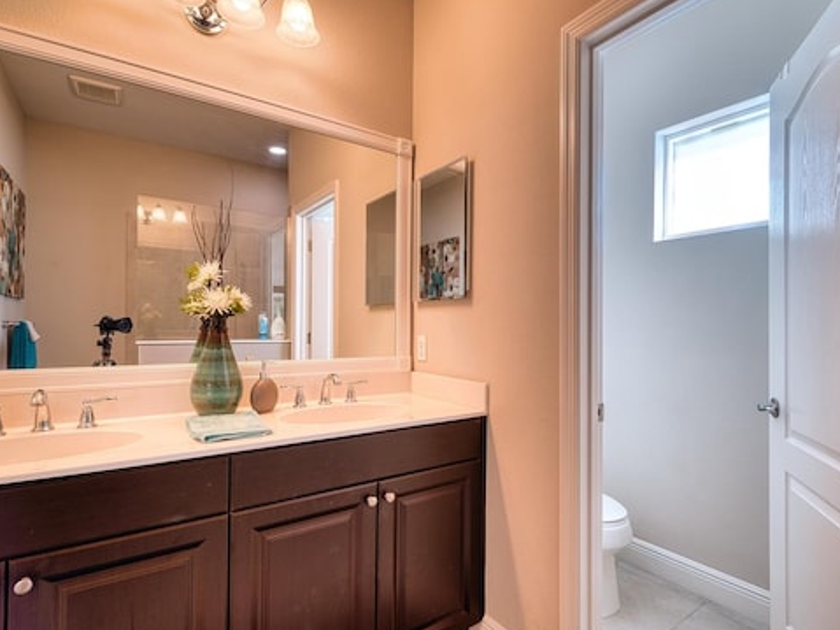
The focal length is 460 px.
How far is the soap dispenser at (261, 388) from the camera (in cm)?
163.8
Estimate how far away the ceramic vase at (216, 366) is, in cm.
151.6
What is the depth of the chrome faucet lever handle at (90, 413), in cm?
136.4
